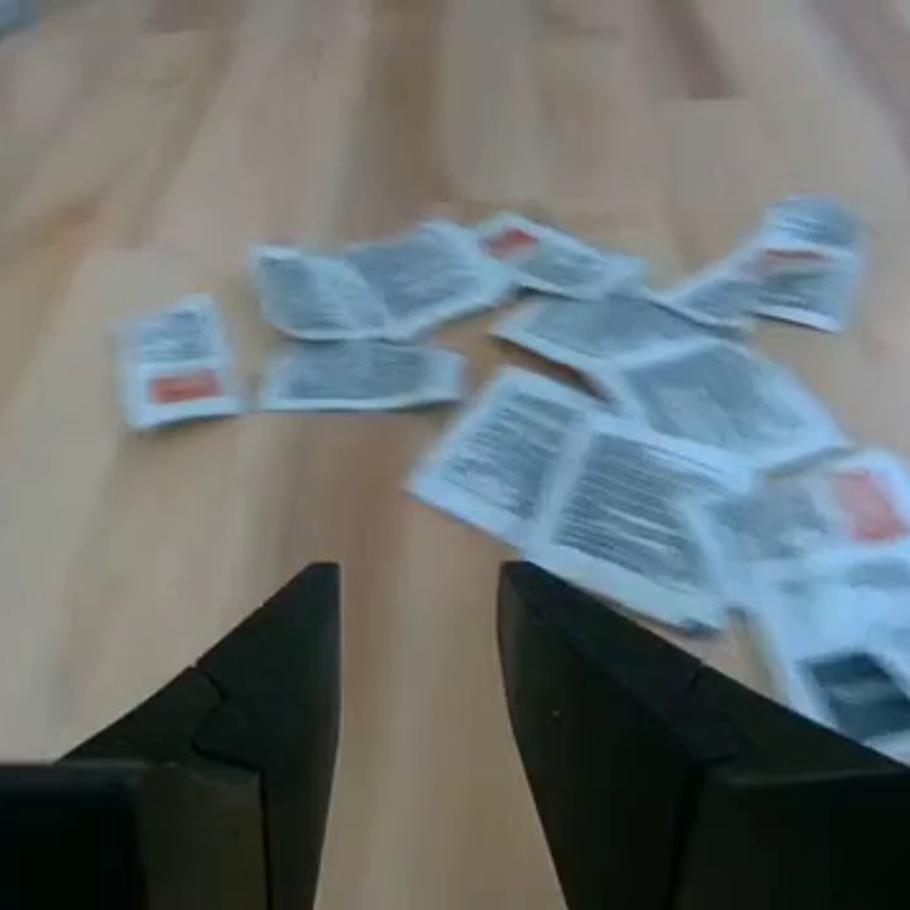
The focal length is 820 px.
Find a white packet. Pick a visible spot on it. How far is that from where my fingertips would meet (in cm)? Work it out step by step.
Where the fingertips would meet: pixel (425, 605), depth ~ 11.0 cm
White packet: pixel (178, 382), depth ~ 25.6 cm
Ahead = object depth - fingertip depth = 25.6 - 11.0 = 14.6 cm
Right of the fingertips ~ -6.4 cm
Down from the fingertips ~ -4.4 cm
Straight-line distance = sqrt(ahead**2 + right**2 + down**2) = sqrt(14.6**2 + (-6.4)**2 + (-4.4)**2) = 16.5 cm
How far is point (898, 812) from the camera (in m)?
0.040
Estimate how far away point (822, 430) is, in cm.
22.1
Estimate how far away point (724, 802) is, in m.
0.055
